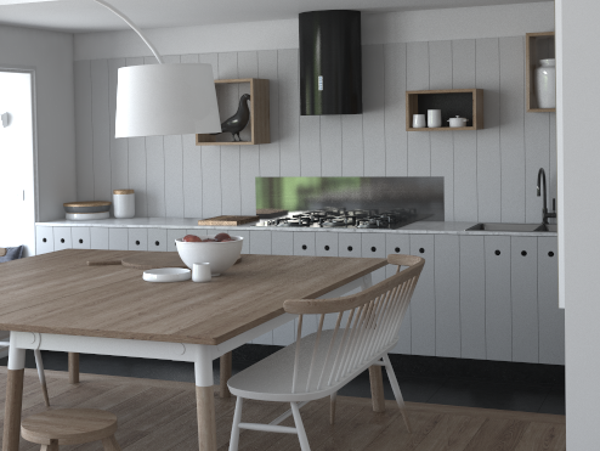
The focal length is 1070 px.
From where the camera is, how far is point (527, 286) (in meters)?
6.48

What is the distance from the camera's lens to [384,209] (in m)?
7.33

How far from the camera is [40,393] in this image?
5787 mm

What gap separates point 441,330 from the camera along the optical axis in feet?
21.9

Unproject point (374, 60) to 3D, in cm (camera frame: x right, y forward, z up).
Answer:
(50, 725, 112)

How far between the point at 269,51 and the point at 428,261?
1.94 metres

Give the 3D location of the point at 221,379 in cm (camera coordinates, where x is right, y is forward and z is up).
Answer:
(-41, 566, -81)

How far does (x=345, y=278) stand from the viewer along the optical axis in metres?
4.71

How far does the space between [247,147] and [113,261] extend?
253cm

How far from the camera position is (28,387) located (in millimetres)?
5923

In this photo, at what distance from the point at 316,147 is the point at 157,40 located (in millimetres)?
1471

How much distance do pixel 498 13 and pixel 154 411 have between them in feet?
11.2

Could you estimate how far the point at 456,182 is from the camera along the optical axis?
7.15 meters

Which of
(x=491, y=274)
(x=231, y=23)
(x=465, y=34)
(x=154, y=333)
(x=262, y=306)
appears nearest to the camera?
(x=154, y=333)

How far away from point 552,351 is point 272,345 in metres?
1.77

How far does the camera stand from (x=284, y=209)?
758 cm

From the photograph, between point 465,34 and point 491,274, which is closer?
point 491,274

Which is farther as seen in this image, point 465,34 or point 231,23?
point 231,23

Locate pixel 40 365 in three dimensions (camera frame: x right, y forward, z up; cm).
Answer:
(-133, 548, -72)

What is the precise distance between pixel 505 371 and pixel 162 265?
8.20 feet

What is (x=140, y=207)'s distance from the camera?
7980 millimetres

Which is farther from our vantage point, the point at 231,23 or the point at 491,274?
the point at 231,23

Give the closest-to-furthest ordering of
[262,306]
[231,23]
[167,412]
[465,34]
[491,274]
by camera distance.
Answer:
[262,306] < [167,412] < [491,274] < [465,34] < [231,23]
